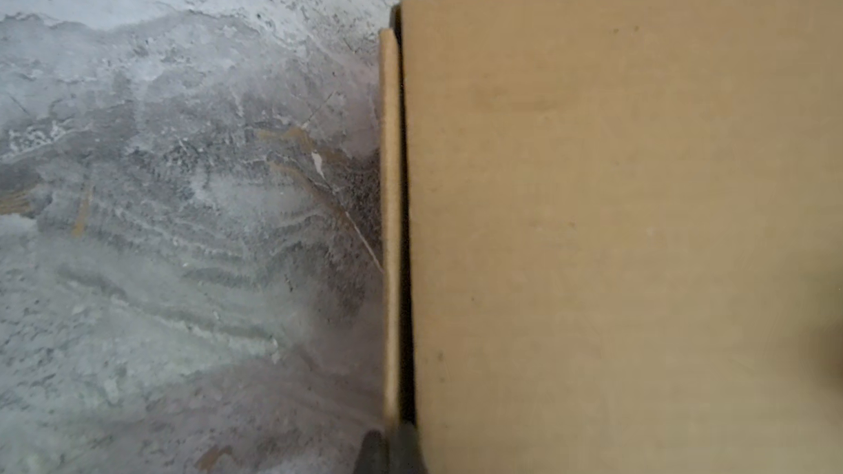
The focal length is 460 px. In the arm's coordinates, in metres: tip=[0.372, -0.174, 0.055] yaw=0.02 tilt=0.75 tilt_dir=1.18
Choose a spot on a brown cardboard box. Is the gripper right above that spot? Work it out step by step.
Brown cardboard box: pixel (693, 169)
Where the gripper would land: (330, 409)
Gap right in the picture ≈ 0.066 m
Gap up in the picture ≈ 0.056 m
Picture right, in the arm's axes = (cos(yaw), sin(yaw)) = (cos(0.02), sin(0.02)) = (1.000, 0.020)
Picture up, in the arm's axes = (-sin(yaw), cos(yaw)) = (-0.020, 1.000)
Move = gap right · picture right + gap up · picture up = 0.066 · (1.000, 0.020) + 0.056 · (-0.020, 1.000) = (0.065, 0.057) m
Target = tip + move = (0.372, -0.174) + (0.065, 0.057) = (0.437, -0.117) m
Length of the move = √(0.065² + 0.057²) = 0.086 m
Lined up (within 0.02 m)? 0.086 ≥ 0.02, so no
